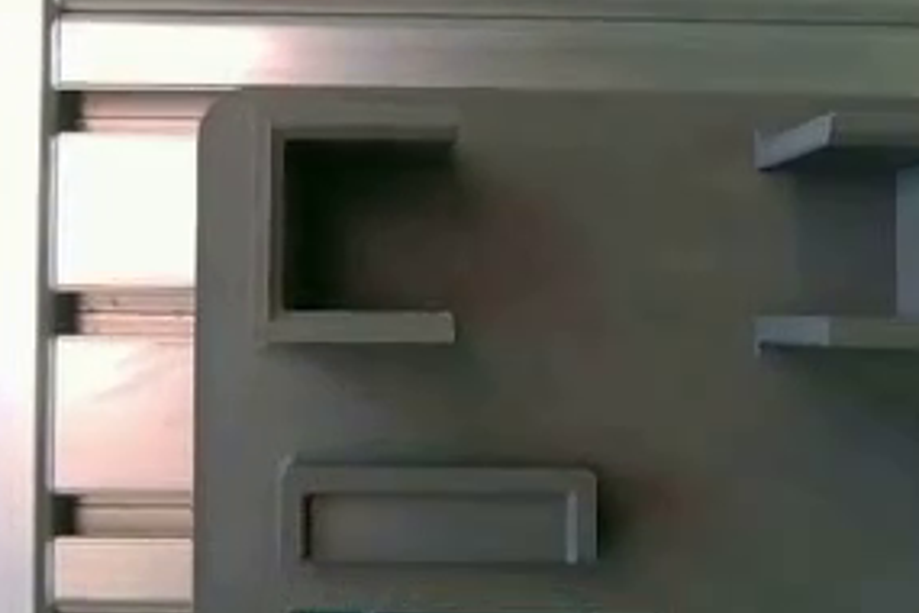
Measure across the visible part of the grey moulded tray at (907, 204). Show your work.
True size: about 3.8 cm
Opposite edges: (889, 114), (889, 350)
Apparent size = 350 - 114 = 236 px
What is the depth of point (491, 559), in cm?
23.5
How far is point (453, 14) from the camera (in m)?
0.254
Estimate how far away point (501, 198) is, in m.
0.246
